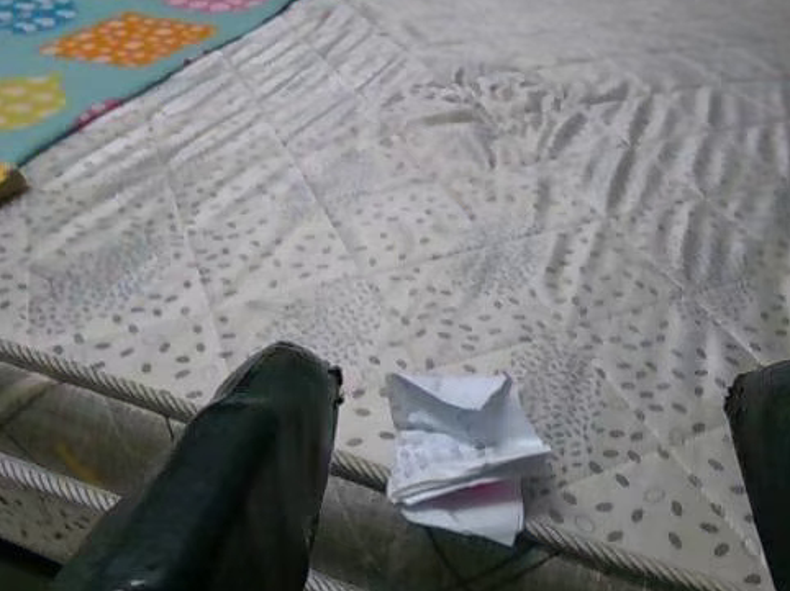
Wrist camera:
A grasp on the paper at pixel 469,444 requires a jaw opening of about three inches.
